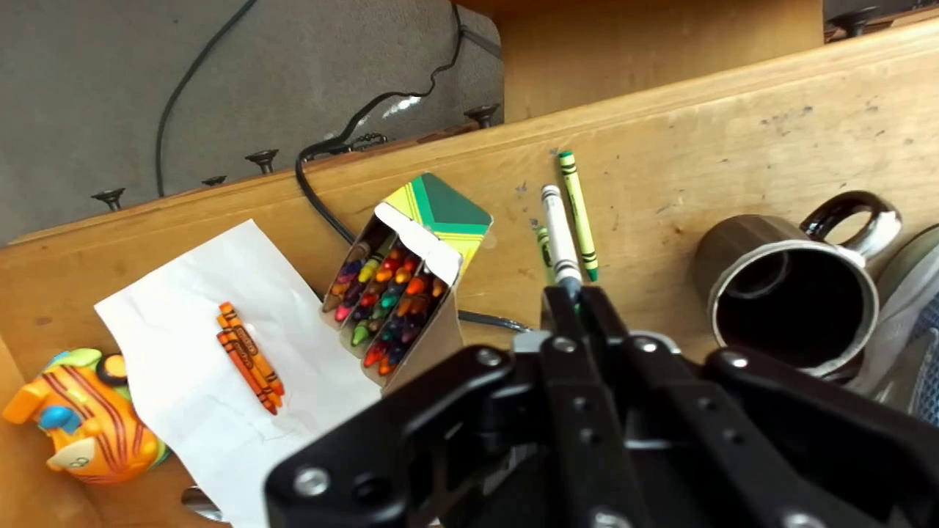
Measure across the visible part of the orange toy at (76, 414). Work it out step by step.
Actual span ≈ 11.4 cm
Edge pixels: (50, 361), (111, 483)
Span in pixels = sqrt((111 - 50)^2 + (483 - 361)^2) = 136 px
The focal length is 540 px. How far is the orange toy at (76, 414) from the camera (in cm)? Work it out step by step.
Depth = focal length * actual span / span in pixels = 540 * 11.4 / 136 = 45.3 cm
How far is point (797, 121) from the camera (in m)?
0.31
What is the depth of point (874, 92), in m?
0.30
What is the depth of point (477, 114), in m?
0.43
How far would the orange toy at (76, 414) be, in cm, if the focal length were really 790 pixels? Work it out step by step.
Depth = focal length * actual span / span in pixels = 790 * 11.4 / 136 = 66.2 cm
